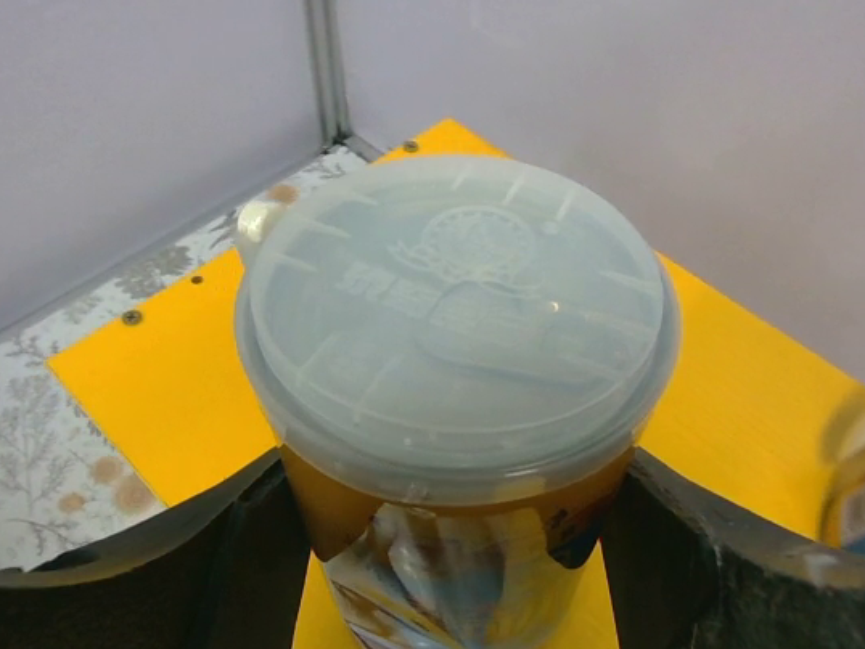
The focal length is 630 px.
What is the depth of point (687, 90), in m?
0.513
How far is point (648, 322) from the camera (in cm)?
8.6
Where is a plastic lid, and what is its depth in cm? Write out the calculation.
Pixel: (457, 309)
Edge pixels: (251, 314), (663, 314)
Size in pixels = 663 - 251 = 412 px
Actual size ~ 5.6 cm
Depth = focal length * actual size / size in pixels = 630 * 5.6 / 412 = 8.6 cm
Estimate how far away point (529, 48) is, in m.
0.595
